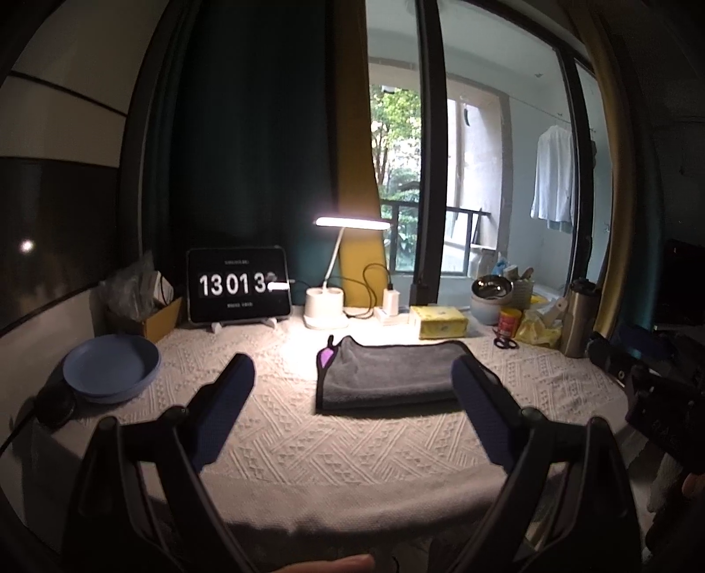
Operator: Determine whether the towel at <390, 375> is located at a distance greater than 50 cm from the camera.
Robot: Nope.
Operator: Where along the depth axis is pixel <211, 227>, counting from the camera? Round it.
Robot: About 61 cm.
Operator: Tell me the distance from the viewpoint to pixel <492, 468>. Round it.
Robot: About 23 cm.
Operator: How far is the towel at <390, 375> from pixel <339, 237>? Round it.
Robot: About 33 cm.
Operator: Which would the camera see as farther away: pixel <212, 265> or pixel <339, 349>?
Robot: Pixel <212, 265>.
